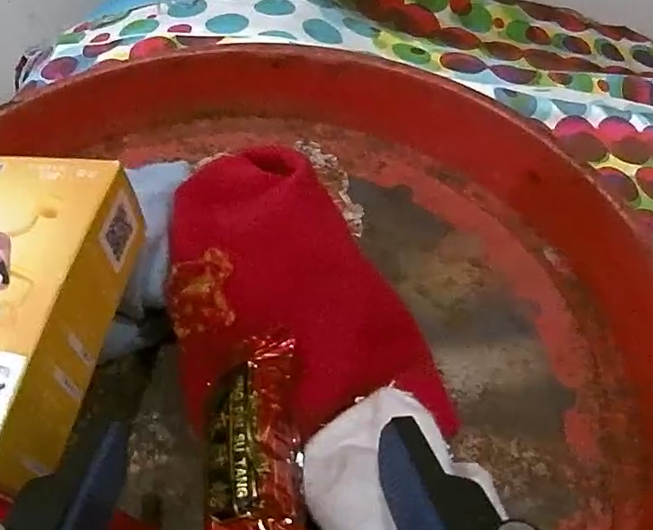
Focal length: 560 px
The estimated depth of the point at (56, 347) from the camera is 11.0 centimeters.
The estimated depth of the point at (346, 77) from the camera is 24.6 centimeters.
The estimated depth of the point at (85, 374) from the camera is 12.1 centimeters.
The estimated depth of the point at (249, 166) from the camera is 16.9 centimeters.
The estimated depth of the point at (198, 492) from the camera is 15.4 centimeters.
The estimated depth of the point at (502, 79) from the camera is 30.2 centimeters.
